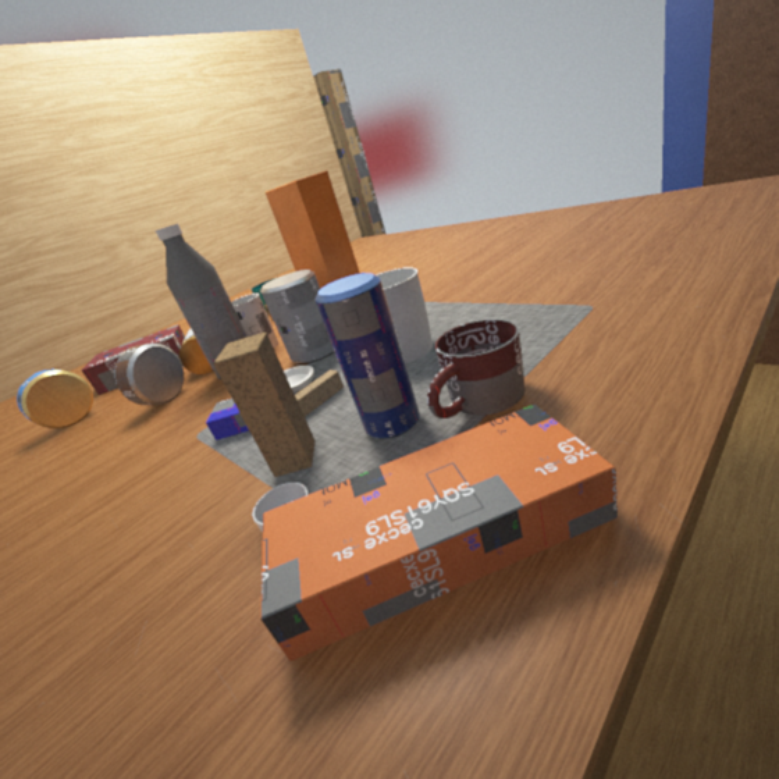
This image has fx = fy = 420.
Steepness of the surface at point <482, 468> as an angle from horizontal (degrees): 0°
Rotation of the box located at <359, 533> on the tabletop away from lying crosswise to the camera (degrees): 15°
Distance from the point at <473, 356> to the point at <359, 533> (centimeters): 16.6 centimetres
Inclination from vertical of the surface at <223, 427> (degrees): 0°
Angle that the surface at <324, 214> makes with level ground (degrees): 90°
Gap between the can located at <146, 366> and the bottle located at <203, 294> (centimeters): 3.6 centimetres
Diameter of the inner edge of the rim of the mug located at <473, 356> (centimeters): 6.8 centimetres
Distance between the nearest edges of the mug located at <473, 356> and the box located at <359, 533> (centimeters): 4.9 centimetres
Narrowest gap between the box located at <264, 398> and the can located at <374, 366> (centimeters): 4.9 centimetres
